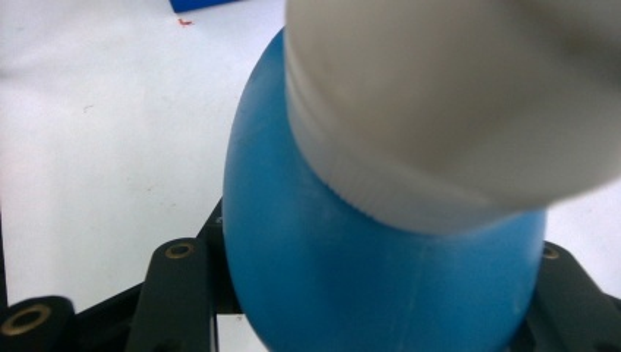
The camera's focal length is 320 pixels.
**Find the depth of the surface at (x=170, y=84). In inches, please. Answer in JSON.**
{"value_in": 9.5}

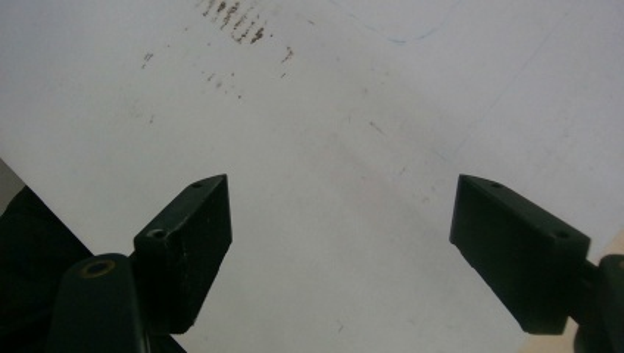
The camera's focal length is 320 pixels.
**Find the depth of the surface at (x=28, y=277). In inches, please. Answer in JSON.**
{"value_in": 14.4}

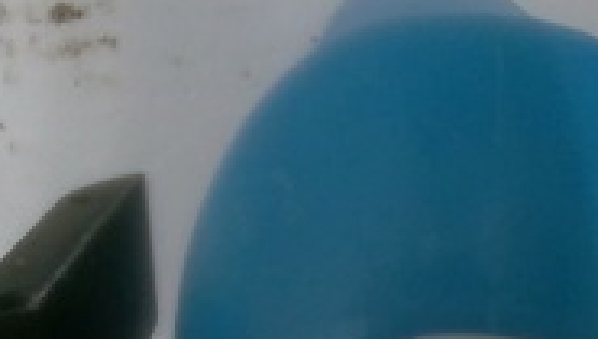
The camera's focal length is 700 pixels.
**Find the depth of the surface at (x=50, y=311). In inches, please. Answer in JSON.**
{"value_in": 2.9}

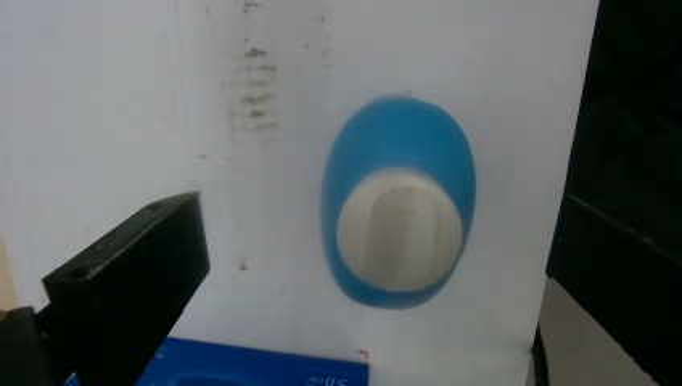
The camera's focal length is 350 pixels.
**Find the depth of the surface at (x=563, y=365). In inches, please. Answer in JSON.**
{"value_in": 16.1}

